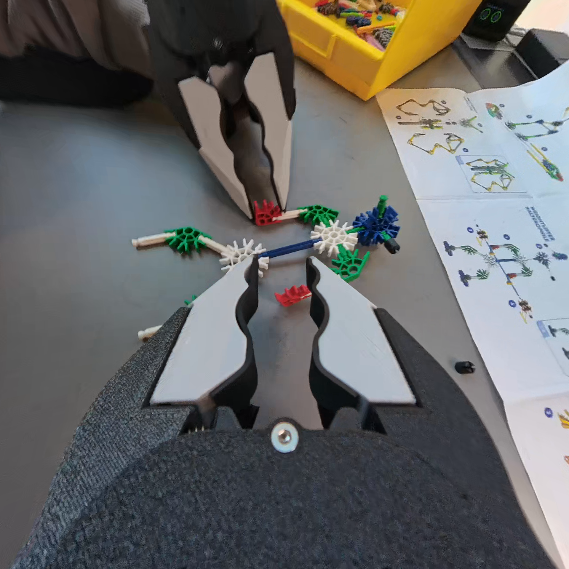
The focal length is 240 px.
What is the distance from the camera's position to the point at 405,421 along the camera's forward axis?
59 mm

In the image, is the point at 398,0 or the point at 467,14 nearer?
the point at 467,14

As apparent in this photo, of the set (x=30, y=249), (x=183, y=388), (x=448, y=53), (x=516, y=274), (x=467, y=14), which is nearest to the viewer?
(x=183, y=388)

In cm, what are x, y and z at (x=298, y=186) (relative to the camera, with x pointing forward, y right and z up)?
(23.5, 1.4, 9.6)

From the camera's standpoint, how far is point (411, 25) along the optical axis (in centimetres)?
23.7

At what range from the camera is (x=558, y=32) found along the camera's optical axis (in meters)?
0.388

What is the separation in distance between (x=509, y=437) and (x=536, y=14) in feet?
2.698

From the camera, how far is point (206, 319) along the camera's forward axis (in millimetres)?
89

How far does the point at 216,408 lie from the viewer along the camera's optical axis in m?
0.065

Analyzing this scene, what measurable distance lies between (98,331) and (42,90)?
251mm

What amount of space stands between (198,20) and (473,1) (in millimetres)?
410

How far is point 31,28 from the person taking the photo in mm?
214

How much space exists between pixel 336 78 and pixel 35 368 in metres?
0.413

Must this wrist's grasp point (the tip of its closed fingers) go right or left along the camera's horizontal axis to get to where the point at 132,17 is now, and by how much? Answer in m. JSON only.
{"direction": "left", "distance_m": 0.126}

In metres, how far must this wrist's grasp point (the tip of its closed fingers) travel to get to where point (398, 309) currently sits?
0.109

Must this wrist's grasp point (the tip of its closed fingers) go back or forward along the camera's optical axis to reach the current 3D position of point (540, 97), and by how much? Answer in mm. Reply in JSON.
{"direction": "forward", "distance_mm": 165}

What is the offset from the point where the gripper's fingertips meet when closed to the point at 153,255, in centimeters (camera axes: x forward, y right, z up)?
(3.8, -10.5, 0.8)

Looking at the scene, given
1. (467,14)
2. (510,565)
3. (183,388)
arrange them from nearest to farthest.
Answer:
(510,565) < (183,388) < (467,14)

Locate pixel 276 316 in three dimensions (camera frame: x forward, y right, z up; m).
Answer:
(0.183, -0.006, -0.025)

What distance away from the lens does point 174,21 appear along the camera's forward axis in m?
0.149

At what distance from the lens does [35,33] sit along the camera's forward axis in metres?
0.218

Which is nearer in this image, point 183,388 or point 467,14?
point 183,388

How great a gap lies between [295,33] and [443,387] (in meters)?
0.399

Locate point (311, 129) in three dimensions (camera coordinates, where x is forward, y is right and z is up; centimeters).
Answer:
(27.0, 3.0, 17.5)

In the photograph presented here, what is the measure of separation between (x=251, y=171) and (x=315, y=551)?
254mm

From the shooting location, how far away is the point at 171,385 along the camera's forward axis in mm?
67

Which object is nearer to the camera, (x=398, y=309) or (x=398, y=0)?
(x=398, y=309)
